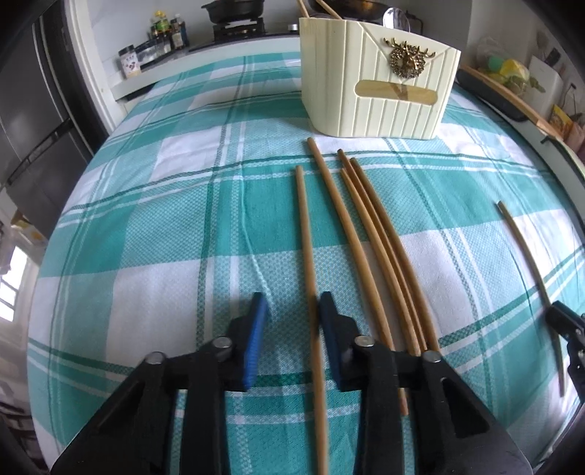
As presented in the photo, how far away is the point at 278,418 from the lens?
0.297ft

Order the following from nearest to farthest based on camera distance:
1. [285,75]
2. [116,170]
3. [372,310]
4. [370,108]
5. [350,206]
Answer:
[372,310]
[350,206]
[370,108]
[116,170]
[285,75]

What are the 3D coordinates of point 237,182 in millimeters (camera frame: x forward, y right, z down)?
(180, -44, -50)

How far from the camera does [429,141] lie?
8.43 inches

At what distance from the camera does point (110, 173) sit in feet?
0.71

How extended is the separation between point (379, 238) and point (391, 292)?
0.121ft

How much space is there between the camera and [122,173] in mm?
210

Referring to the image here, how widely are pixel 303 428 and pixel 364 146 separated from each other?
234mm

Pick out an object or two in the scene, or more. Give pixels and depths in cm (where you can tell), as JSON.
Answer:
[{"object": "cream utensil holder", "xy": [380, 84], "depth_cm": 15.9}, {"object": "teal checked cloth", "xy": [164, 227], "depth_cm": 16.1}, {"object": "fridge", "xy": [33, 109]}]

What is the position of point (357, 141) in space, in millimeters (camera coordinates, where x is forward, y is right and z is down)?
(209, 68, -104)

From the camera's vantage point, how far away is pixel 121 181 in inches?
7.90

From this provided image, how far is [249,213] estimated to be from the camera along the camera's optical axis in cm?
16.3

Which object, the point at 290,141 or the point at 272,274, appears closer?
the point at 272,274

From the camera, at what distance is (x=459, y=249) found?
13.7 centimetres

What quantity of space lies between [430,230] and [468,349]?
0.302 ft

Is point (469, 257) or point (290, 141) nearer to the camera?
point (469, 257)

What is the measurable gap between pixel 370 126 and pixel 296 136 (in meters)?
0.08

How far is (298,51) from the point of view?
447 mm
